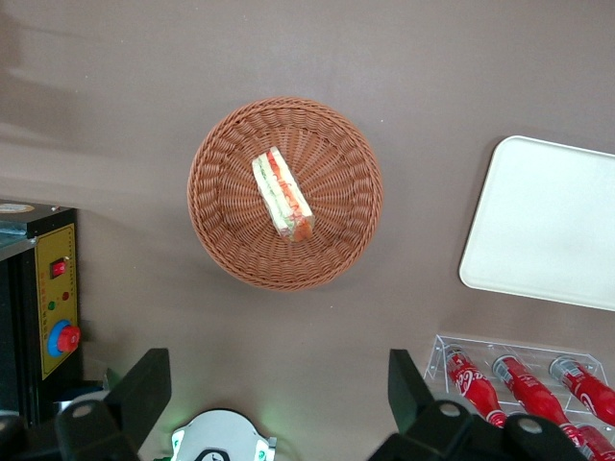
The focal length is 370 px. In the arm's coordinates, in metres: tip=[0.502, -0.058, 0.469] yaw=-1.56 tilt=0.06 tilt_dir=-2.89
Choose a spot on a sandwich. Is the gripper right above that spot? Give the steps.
Sandwich: at (282, 194)
Spot straight below the gripper: (295, 216)
Error right in the image ≈ -0.018 m
Error up in the image ≈ 0.026 m
Image right, in the arm's axes = (cos(yaw), sin(yaw)) = (cos(-1.56), sin(-1.56)) = (0.011, -1.000)
Image up, in the arm's axes = (-sin(yaw), cos(yaw)) = (1.000, 0.011)
Move = error right · image right + error up · image up = -0.018 · (0.011, -1.000) + 0.026 · (1.000, 0.011) = (0.026, 0.018) m
New position = tip + move = (0.502, -0.058) + (0.026, 0.018) = (0.528, -0.040) m
Length of the move = √(0.026² + 0.018²) = 0.032 m
Lined up (within 0.02 m)? 0.032 ≥ 0.02, so no
